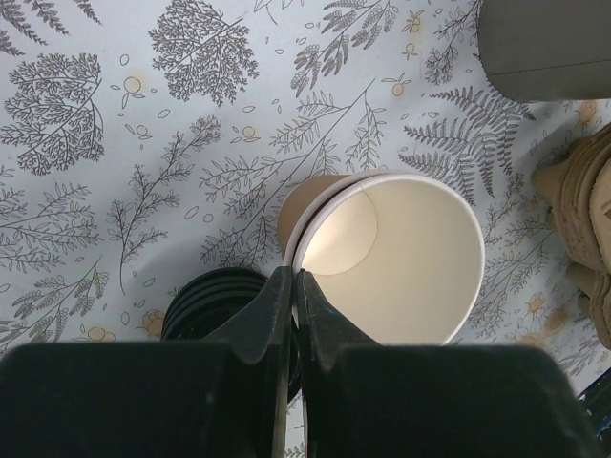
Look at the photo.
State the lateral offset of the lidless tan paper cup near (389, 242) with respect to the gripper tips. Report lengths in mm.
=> For the lidless tan paper cup near (389, 242): 53 millimetres to the right.
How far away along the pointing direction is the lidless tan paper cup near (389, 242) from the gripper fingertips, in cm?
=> Roughly 5.1 centimetres ahead of the tips.
